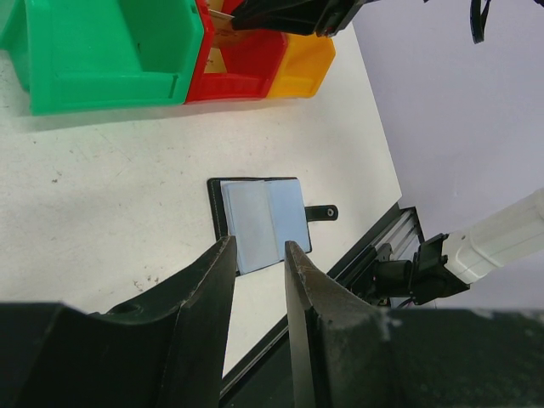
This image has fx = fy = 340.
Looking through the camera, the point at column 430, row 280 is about 487 mm away.
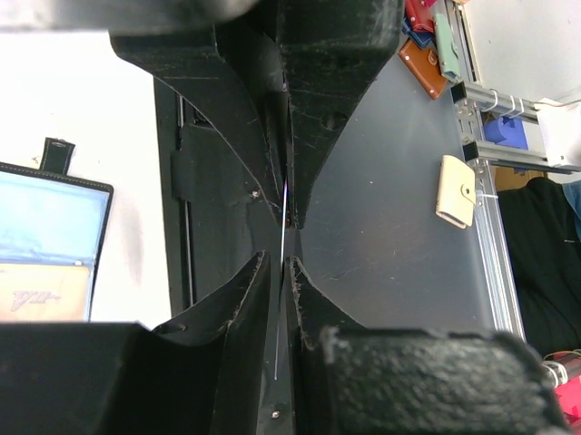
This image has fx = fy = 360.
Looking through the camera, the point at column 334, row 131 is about 108 mm away.
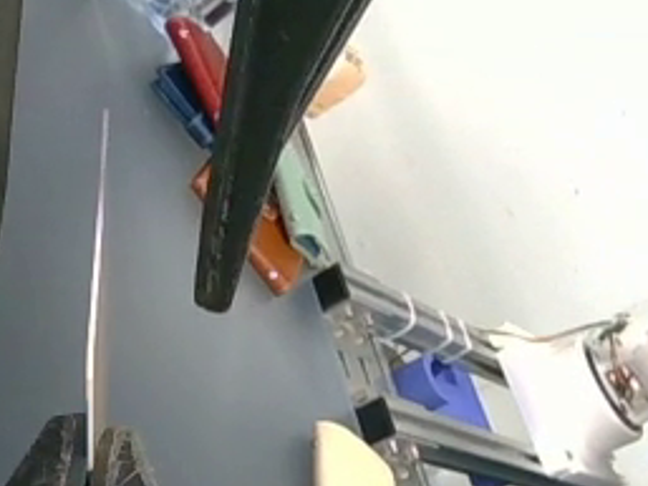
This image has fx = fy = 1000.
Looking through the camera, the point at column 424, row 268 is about 2513 mm away.
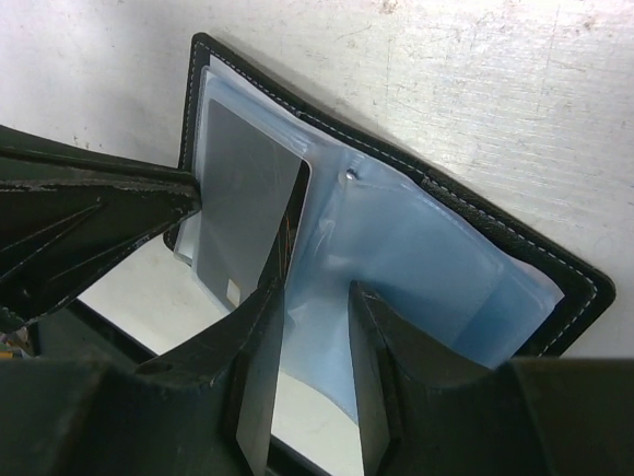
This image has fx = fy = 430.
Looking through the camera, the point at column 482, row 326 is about 124 mm away.
